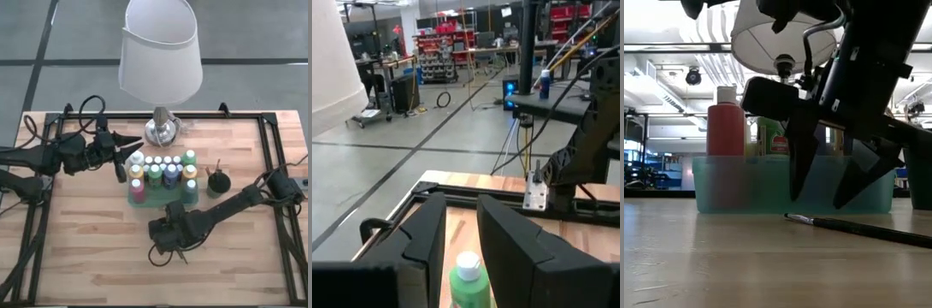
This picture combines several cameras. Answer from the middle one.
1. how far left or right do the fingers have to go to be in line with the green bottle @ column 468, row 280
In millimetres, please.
Right 28 mm
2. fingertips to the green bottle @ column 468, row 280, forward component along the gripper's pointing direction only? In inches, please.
6.3 in
